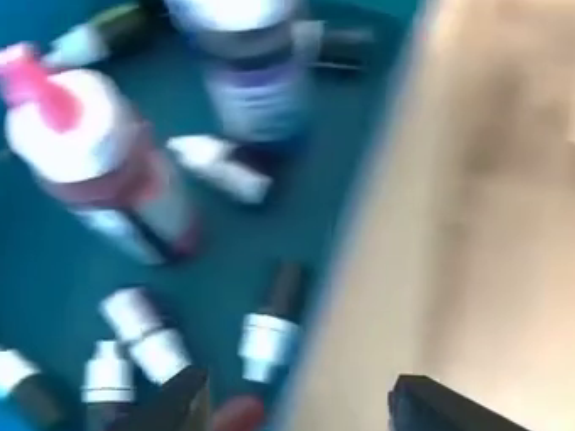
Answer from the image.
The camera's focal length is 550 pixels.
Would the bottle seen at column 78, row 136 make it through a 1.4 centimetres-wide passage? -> nope
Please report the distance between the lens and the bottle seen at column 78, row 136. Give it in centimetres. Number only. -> 15
